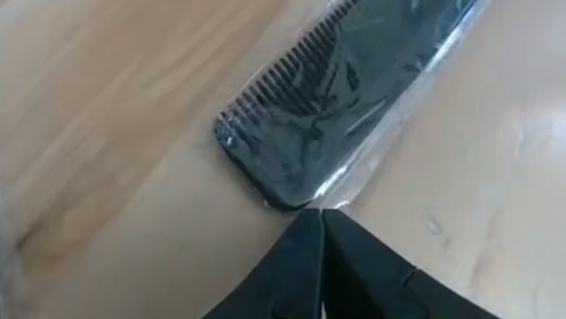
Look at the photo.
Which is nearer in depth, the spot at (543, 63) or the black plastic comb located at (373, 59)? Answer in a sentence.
The nearer one is the black plastic comb located at (373, 59).
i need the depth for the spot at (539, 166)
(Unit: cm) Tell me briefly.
15.2 centimeters from the camera.
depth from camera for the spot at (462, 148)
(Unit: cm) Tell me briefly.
Maybe 14.3 centimeters.
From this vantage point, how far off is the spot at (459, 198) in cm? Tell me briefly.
13.9 centimeters or so.
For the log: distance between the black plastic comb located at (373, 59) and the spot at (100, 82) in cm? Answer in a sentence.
It's about 7.3 centimeters.
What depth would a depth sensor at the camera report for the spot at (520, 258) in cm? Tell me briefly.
Roughly 14.1 centimeters.
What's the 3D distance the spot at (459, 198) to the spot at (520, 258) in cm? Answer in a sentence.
I'd say 2.7 centimeters.
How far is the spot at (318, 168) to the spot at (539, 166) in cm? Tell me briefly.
Somewhere around 8.3 centimeters.
